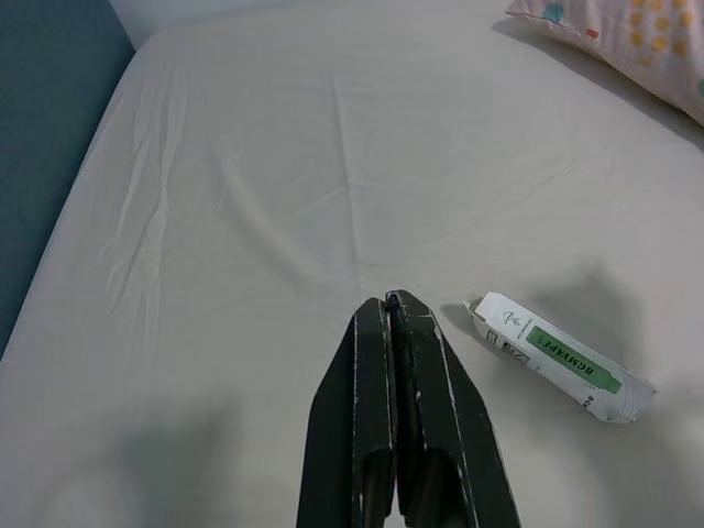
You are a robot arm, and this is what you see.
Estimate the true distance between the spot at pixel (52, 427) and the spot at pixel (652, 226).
60.9 cm.
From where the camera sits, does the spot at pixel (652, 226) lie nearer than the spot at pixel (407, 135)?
Yes.
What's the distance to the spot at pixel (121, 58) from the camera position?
79.7 cm.
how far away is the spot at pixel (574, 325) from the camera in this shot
39.2 cm.
